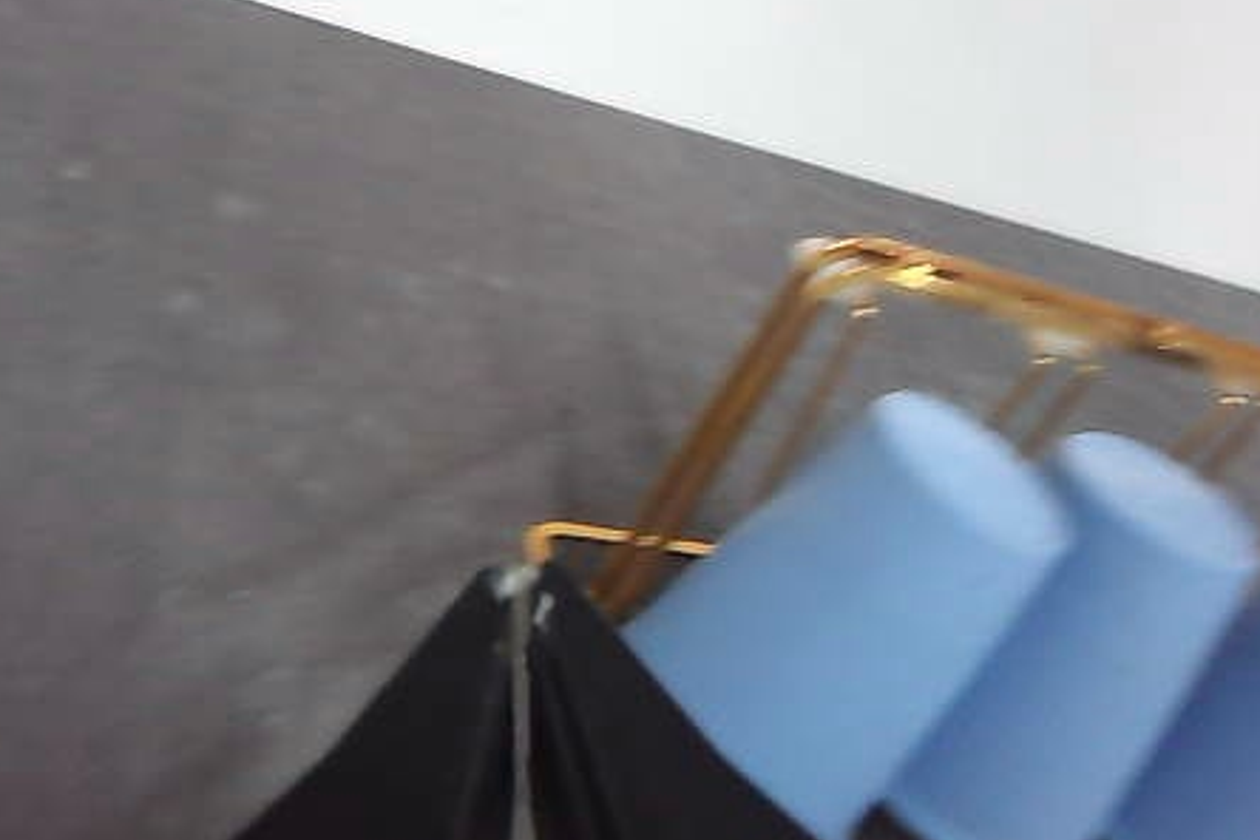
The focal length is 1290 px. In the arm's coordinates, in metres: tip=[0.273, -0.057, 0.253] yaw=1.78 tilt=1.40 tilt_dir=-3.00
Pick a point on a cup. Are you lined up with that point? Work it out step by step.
Cup: pixel (844, 614)
Where the gripper would land, going straight down: below the image
Error right in the image ~ 0.125 m
Error up in the image ~ 0.143 m
Image right, in the arm's axes = (cos(yaw), sin(yaw)) = (cos(1.78), sin(1.78)) = (-0.208, 0.978)
Image up, in the arm's axes = (-sin(yaw), cos(yaw)) = (-0.978, -0.208)
Move = error right * image right + error up * image up = 0.125 * (-0.208, 0.978) + 0.143 * (-0.978, -0.208) = (-0.166, 0.093) m
New position = tip + move = (0.273, -0.057) + (-0.166, 0.093) = (0.107, 0.036) m
Length of the move = sqrt((-0.166)**2 + 0.093**2) = 0.190 m
Lined up (within 0.02 m)? 0.190 >= 0.02, so no
